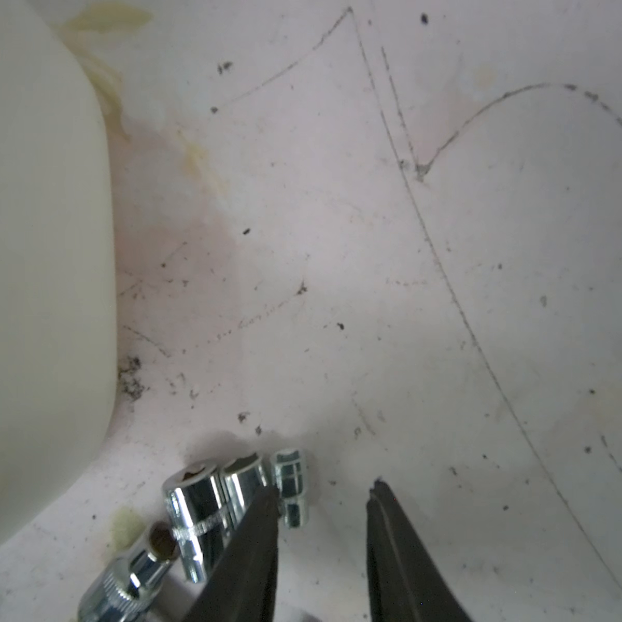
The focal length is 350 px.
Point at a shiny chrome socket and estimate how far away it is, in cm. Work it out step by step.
Pixel: (197, 502)
Endpoints: (172, 530), (230, 513)
Apparent size = sqrt((230 - 172)^2 + (530 - 513)^2) = 60 px
Physical size: about 1.6 cm
Depth = focal length * physical size / apparent size = 350 * 1.6 / 60 = 9.3 cm
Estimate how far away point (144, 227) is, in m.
0.115
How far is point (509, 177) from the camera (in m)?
0.110
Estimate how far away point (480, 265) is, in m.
0.110
